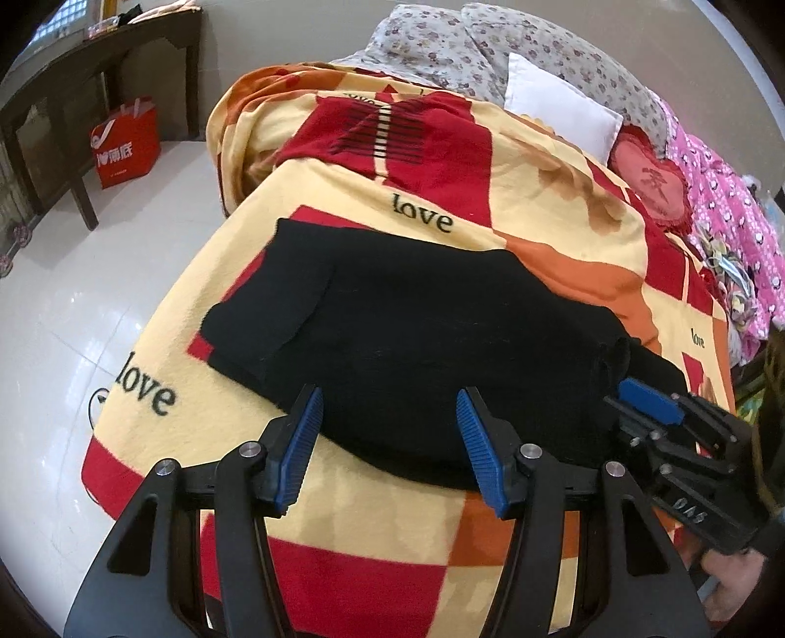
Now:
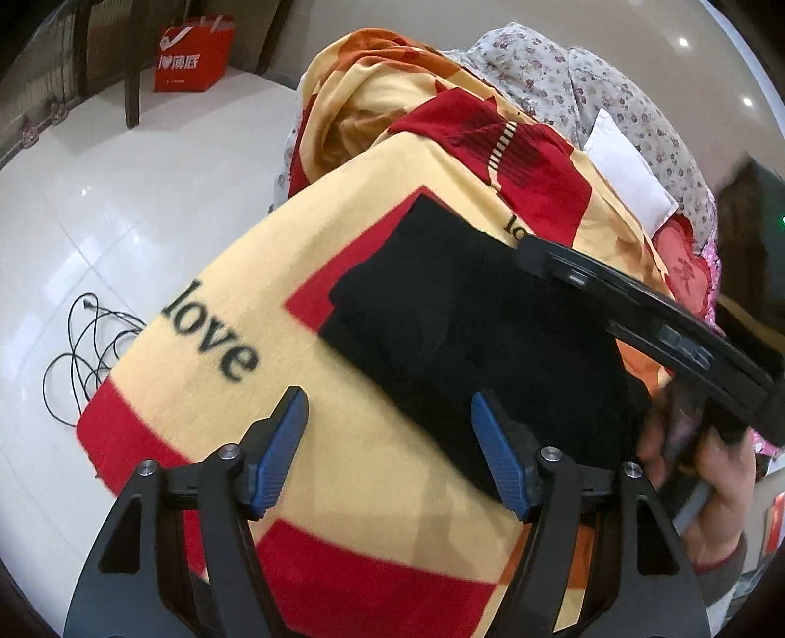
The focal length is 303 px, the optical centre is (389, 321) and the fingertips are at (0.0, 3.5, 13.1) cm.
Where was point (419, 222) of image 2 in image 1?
[277, 247]
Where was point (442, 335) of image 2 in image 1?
[279, 345]
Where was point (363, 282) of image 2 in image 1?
[224, 317]
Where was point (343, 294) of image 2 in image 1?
[210, 333]
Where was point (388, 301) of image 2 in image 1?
[243, 327]
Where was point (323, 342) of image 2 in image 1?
[217, 372]
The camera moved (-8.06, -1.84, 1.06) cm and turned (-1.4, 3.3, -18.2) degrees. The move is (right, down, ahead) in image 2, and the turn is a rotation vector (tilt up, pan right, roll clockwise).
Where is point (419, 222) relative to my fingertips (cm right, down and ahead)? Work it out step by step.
Match in image 1: (277, 247)
Lens distortion: small
Corrected for the turn = (277, 247) rotated by (1.4, -3.3, 18.2) degrees = (287, 203)
Parallax in x = 287 - 419 = -132 px
Pixels from centre = 287 - 389 = -102 px
Depth = (focal length × move right - pixels from centre × move ahead) / parallax = (303 × (-8.06) - (-102) × 1.06) / (-132) = (-2442.18 - (-108.12)) / (-132) = -2334.06 / (-132) = 17.7 cm
Right of the camera ≈ 1.8 cm
Down from the camera ≈ -6.0 cm
From the fingertips = (right, down, depth) - fingertips = (1.8, -6.0, 17.7) - (0.0, 3.5, 13.1) = (1.8, -9.5, 4.6) cm
Between the fingers? no
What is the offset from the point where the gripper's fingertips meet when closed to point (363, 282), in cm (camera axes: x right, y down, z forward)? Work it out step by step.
Match in image 1: (224, 317)
Lens distortion: too large to triangulate
Depth ≈ 13.4 cm
Right of the camera = (x - centre x) × depth / focal length = (363 - 389) × 13.4 / 303 = -1.1 cm
Down from the camera = (y - centre y) × depth / focal length = (282 - 321) × 13.4 / 303 = -1.7 cm
From the fingertips = (right, down, depth) - fingertips = (-1.1, -1.7, 13.4) - (0.0, 3.5, 13.1) = (-1.1, -5.2, 0.3) cm
Between the fingers? no
